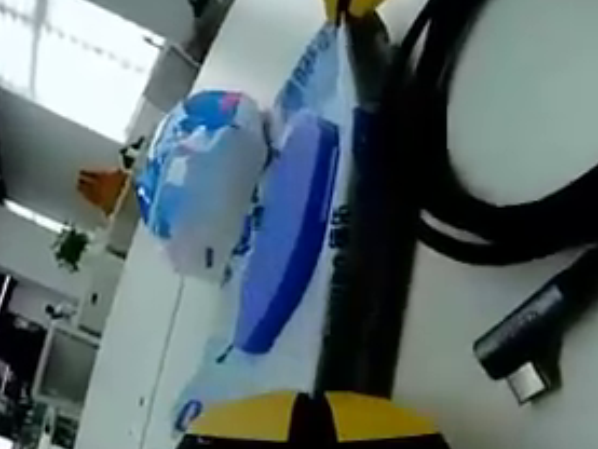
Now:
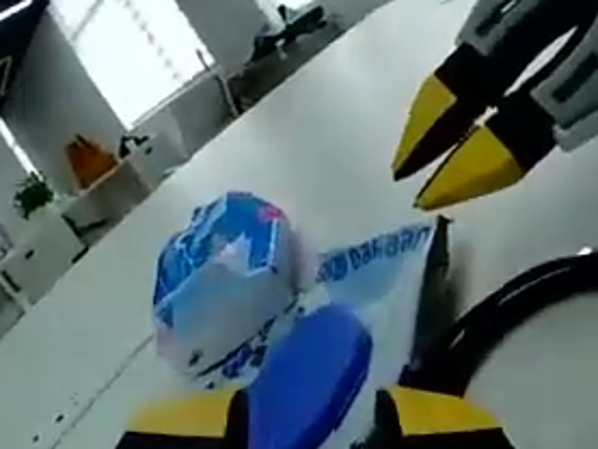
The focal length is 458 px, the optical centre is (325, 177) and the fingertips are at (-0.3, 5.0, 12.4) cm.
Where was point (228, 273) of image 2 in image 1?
[196, 155]
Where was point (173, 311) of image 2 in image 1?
[167, 222]
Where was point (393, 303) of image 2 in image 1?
[342, 89]
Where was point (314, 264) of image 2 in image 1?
[276, 109]
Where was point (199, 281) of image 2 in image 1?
[176, 178]
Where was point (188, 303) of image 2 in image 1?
[178, 207]
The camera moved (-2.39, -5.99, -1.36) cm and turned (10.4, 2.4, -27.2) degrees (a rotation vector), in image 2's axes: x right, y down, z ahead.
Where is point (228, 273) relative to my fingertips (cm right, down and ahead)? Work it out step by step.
In image 1: (196, 155)
Lens distortion: small
Corrected for the turn = (196, 155) rotated by (-10.4, -2.4, 27.2) degrees = (181, 174)
Parallax in y = 174 - 273 = -99 px
Pixels from centre = 174 - 177 = -3 px
Depth = (focal length * move down - pixels from centre * move ahead) / parallax = (458 * (-5.99) - (-3) * (-1.36)) / (-99) = (-2743.42 - 4.08) / (-99) = -2747.5 / (-99) = 27.8 cm
Right of the camera: about -6.0 cm
Down from the camera: about 6.0 cm
Offset = (right, down, depth) - fingertips = (-6.0, 6.0, 27.8) - (-0.3, 5.0, 12.4) = (-5.7, 1.0, 15.4) cm
Would the fingertips close on that exact spot? no
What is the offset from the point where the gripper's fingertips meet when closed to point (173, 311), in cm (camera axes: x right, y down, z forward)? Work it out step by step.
In image 1: (167, 222)
Lens distortion: too large to triangulate
Depth: about 26.8 cm
Right of the camera: about -9.5 cm
Down from the camera: about 8.4 cm
Offset = (right, down, depth) - fingertips = (-9.5, 8.4, 26.8) - (-0.3, 5.0, 12.4) = (-9.2, 3.4, 14.4) cm
Would the fingertips close on that exact spot? no
